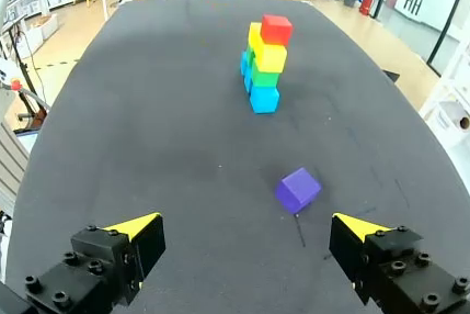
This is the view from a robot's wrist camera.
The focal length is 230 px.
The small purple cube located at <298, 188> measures 4.0 cm across.
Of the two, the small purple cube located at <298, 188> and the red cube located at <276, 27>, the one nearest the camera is the small purple cube.
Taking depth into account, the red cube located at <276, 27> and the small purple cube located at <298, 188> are 18.3 cm apart.
